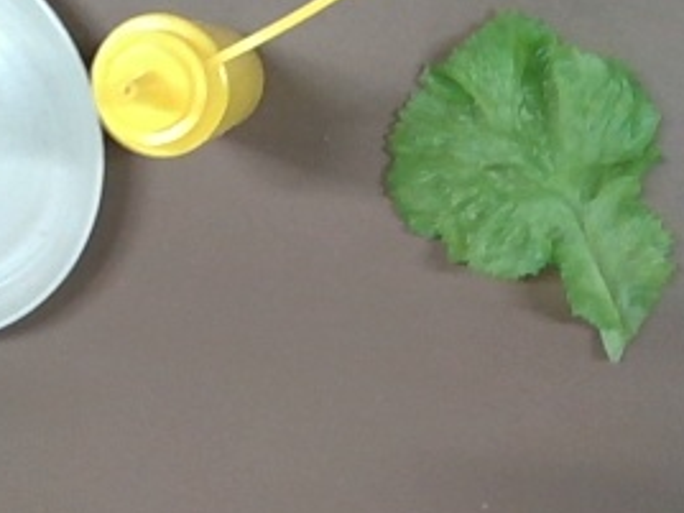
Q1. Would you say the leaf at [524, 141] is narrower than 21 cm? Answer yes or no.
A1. yes

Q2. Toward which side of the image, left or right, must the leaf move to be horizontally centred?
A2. left

